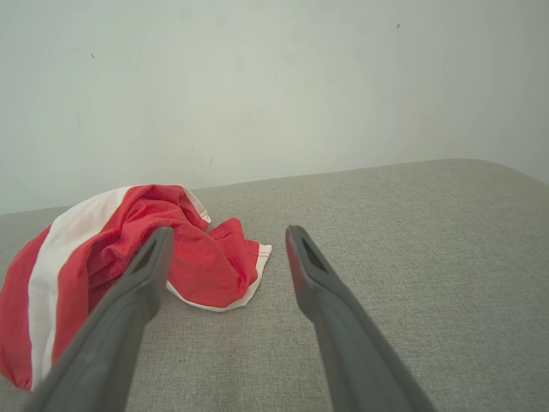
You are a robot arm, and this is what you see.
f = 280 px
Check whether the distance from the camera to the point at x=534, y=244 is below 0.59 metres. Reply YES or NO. YES.
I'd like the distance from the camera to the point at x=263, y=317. Looks like 22.2 centimetres.
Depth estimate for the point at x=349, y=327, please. 7.2 centimetres from the camera.
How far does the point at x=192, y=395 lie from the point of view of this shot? Around 17.7 centimetres.
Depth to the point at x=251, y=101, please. The camera is 56.0 centimetres from the point at x=251, y=101.
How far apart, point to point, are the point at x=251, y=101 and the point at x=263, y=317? Looks like 45.3 centimetres.
